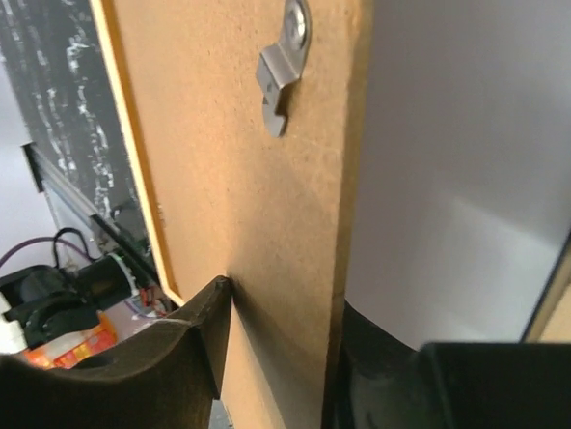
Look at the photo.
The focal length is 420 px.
Nearer to the end effector: the small metal clip or the board at 249,193?
the board
